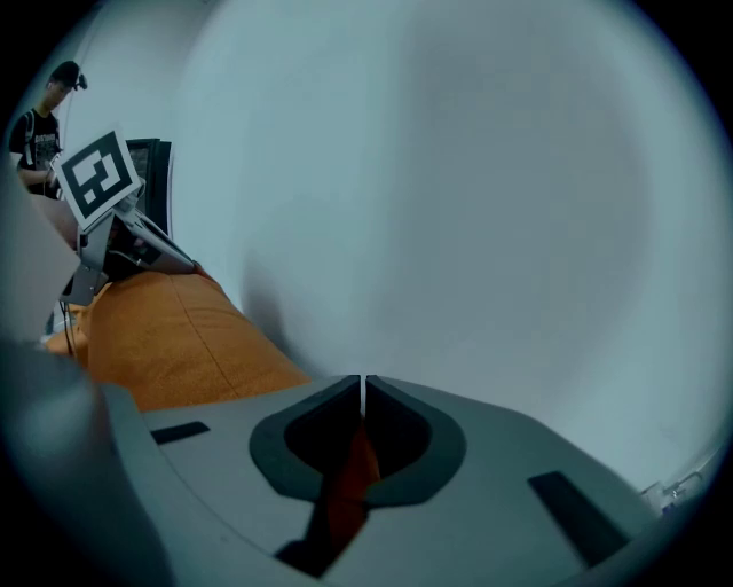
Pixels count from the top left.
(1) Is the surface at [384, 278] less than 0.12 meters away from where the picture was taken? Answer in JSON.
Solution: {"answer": false}
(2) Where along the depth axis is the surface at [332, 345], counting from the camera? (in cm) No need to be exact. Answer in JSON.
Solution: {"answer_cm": 21}
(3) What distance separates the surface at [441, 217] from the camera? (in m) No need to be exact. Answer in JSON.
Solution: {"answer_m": 0.12}
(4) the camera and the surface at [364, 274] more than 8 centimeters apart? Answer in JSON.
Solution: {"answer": true}
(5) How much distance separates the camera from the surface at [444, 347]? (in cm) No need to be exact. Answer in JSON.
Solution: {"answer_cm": 15}
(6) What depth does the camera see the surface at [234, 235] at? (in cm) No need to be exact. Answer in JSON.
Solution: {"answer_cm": 25}
